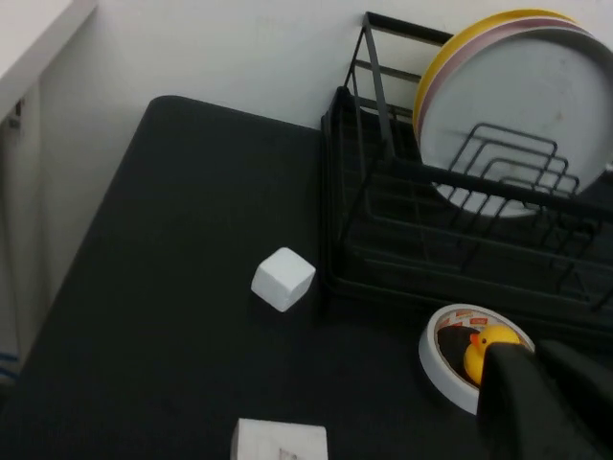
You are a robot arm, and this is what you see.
Seen from the camera, of the point at (190, 214) and the point at (425, 161) the further one is the point at (425, 161).
The direct distance between the point at (155, 132) and the point at (341, 185) works out to 8.2 inches.
The estimated depth of the point at (155, 132) from the camera is 24.3 inches.
In camera coordinates, the point at (118, 442) has a depth of 13.7 inches.
By my estimate, the point at (302, 389) is 16.1 inches from the camera.
The distance from the camera to the point at (377, 268) comes out to 19.7 inches.
